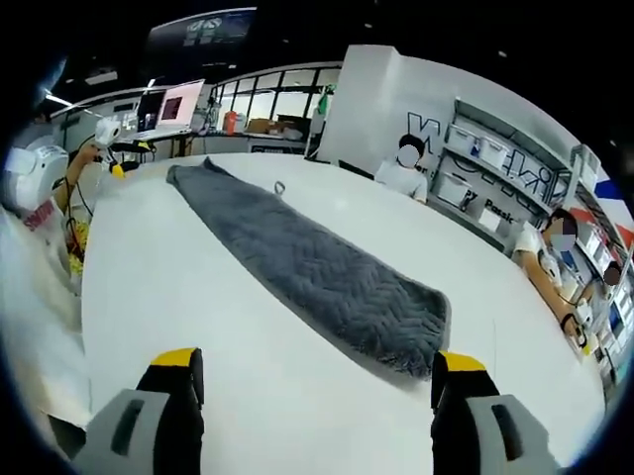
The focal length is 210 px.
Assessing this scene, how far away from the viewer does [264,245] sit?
273 mm

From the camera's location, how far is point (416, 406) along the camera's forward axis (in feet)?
0.435

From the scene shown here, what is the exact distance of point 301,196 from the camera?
0.520 meters

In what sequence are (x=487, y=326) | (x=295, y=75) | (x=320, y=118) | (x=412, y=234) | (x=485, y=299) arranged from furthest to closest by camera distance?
(x=295, y=75)
(x=320, y=118)
(x=412, y=234)
(x=485, y=299)
(x=487, y=326)

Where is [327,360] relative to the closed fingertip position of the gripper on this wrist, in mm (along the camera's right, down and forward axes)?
(-4, 38, 37)

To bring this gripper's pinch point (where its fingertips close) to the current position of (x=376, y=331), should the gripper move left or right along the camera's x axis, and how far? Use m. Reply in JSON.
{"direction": "right", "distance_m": 0.045}

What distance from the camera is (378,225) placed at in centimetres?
48.2

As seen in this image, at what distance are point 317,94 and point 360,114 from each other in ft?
4.448

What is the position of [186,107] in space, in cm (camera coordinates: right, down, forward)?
(-58.5, -65.1, 60.9)

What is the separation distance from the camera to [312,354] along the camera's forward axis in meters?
0.167

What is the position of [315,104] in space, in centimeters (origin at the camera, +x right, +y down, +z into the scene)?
(-6.1, -283.1, 319.8)

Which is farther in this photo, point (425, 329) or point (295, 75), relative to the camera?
point (295, 75)

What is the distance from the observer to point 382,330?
0.190m

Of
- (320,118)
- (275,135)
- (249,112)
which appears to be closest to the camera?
(320,118)

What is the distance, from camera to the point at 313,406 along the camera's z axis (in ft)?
0.417

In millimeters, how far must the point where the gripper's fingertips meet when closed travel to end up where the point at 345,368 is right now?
57

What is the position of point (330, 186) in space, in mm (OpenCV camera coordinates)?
(39, -228, 680)

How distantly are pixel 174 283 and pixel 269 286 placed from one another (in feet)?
0.367

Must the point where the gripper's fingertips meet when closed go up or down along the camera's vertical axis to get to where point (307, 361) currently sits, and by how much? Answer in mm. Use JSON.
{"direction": "down", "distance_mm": 37}

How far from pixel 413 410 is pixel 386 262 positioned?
0.243 metres

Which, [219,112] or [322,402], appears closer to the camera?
[322,402]

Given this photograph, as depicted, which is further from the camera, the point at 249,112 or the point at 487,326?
the point at 249,112

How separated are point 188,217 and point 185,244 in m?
0.091

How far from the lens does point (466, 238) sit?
0.652 metres

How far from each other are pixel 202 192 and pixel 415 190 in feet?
5.225

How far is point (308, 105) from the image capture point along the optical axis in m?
3.288

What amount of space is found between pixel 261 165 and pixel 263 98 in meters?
4.700
